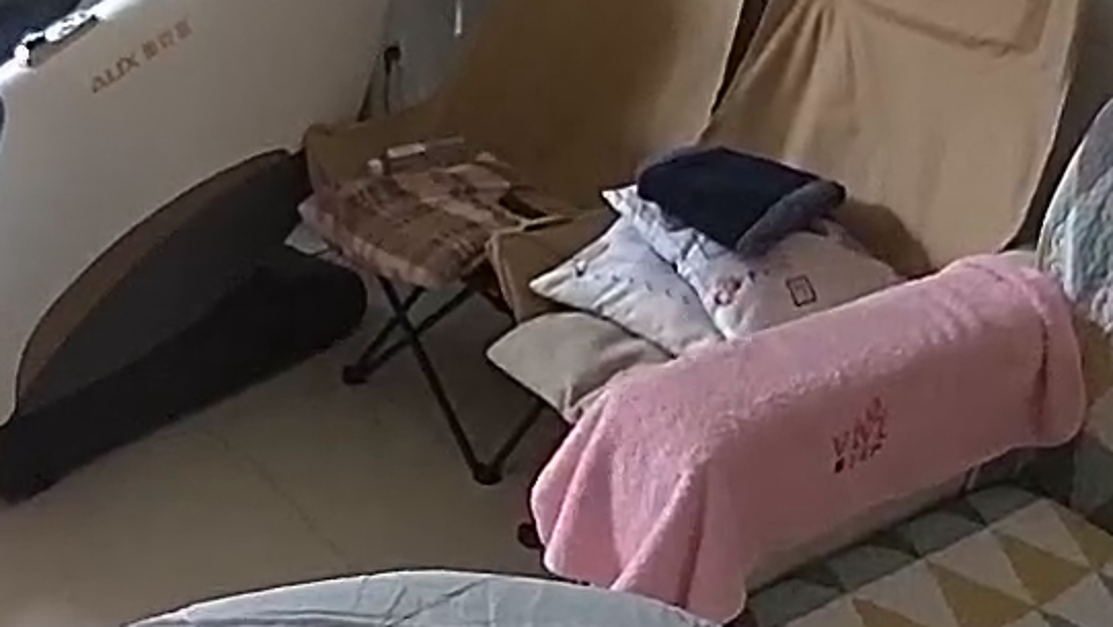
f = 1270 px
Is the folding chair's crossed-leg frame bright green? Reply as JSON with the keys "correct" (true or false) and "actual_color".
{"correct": false, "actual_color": "black"}
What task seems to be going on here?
Unclear; possibly tidying the room
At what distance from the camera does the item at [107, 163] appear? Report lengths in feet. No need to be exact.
6 ft.
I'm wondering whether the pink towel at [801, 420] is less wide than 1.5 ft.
Yes.
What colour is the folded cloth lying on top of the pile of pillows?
Dark navy blue
